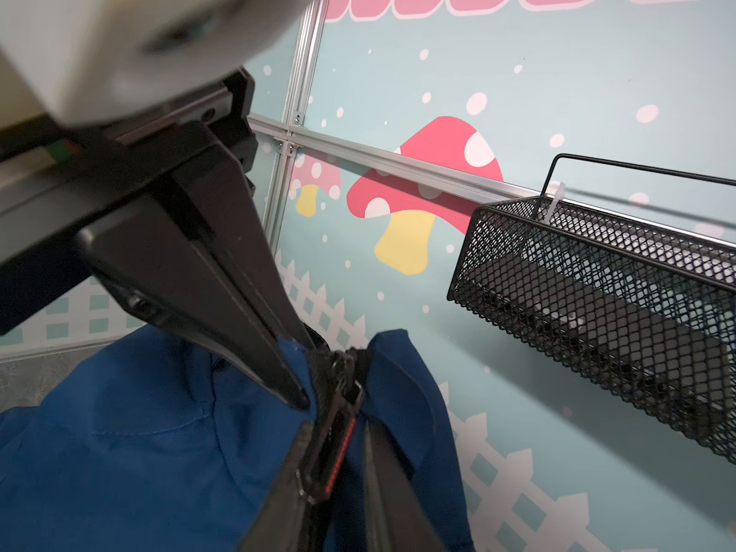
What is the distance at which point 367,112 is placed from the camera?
0.560 metres

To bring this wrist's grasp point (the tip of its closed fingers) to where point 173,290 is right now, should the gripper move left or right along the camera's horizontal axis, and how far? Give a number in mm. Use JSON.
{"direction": "left", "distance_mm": 45}

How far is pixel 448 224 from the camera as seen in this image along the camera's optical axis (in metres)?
0.477

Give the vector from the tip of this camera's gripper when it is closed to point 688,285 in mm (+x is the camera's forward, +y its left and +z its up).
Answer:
(88, -182, 43)

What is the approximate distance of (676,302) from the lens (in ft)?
0.635

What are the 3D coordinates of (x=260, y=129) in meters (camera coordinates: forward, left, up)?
(0.614, 0.224, 0.282)

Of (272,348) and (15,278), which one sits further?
(272,348)

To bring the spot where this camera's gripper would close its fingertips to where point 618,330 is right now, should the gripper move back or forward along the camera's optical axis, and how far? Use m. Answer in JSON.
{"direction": "forward", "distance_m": 0.116}

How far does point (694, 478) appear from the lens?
0.330m

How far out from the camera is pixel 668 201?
1.088ft

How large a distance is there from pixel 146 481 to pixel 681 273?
0.935 feet

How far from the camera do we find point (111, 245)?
0.069 metres

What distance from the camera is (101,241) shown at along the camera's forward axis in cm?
6.8

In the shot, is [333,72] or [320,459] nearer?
[320,459]

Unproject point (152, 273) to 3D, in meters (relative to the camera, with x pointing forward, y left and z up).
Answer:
(0.075, 0.056, 0.001)

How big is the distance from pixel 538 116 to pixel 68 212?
464 mm

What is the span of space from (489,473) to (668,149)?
414 mm

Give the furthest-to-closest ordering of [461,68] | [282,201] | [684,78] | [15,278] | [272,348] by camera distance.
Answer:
[282,201] → [461,68] → [684,78] → [272,348] → [15,278]

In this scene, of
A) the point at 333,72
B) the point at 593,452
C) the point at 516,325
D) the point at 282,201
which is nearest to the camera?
the point at 516,325

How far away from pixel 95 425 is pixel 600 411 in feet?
1.502

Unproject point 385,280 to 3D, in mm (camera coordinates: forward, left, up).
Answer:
(556, -28, -6)

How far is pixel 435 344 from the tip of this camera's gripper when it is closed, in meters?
0.422

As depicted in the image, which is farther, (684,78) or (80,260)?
(684,78)

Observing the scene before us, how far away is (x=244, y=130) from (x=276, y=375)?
9.1 centimetres

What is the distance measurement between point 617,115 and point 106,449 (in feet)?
1.632

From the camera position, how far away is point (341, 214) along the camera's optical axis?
24.29 inches

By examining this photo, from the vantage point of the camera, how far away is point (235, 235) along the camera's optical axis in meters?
0.091
